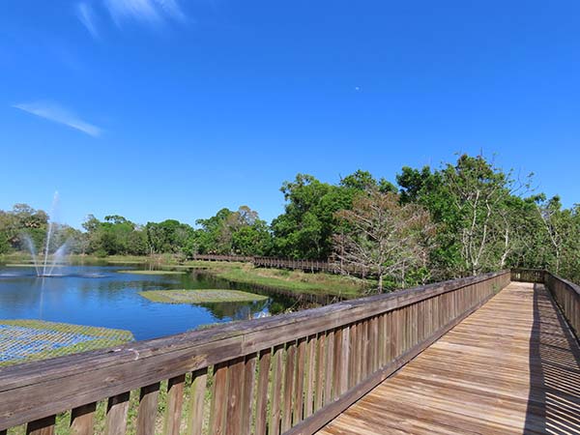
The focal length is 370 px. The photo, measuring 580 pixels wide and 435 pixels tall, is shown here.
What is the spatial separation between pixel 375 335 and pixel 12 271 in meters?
46.7

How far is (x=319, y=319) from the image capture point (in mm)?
2504

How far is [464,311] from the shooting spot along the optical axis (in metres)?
7.63

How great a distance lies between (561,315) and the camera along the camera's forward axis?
879 centimetres

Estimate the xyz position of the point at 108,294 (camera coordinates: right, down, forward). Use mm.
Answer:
(-12084, 5124, 24703)

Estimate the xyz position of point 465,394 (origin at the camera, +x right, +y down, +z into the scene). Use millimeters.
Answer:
(1614, 1632, 3408)

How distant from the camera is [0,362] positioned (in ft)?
31.6

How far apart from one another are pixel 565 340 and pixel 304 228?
118 feet

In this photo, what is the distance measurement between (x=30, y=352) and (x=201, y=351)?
12.2 meters

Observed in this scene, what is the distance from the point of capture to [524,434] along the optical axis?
103 inches

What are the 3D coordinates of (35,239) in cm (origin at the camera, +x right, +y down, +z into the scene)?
(-4666, 398, 6788)

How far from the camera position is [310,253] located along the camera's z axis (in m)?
45.0

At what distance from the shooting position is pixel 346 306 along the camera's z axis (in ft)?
9.30

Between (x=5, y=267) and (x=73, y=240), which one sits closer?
(x=5, y=267)

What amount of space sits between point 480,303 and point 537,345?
4.35 m

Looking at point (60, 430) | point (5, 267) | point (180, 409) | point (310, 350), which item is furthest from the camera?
point (5, 267)

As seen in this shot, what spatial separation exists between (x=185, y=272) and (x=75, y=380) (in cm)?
5280

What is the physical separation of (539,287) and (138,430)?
19016mm

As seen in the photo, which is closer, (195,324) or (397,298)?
(397,298)

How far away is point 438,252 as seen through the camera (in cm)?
2278

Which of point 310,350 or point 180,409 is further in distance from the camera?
point 310,350

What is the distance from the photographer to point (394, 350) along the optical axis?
153 inches

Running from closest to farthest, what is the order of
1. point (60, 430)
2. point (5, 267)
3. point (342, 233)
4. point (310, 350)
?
1. point (310, 350)
2. point (60, 430)
3. point (342, 233)
4. point (5, 267)
